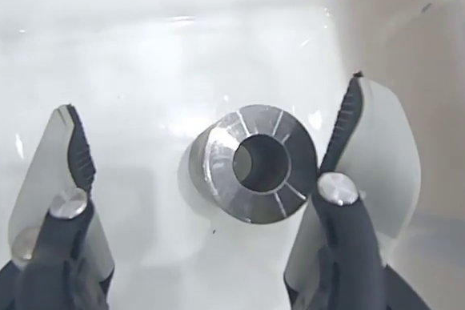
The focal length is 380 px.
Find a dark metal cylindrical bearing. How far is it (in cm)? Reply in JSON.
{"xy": [254, 160], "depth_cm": 12.4}
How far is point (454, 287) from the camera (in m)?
0.130
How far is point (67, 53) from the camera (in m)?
0.168
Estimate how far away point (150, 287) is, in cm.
15.7
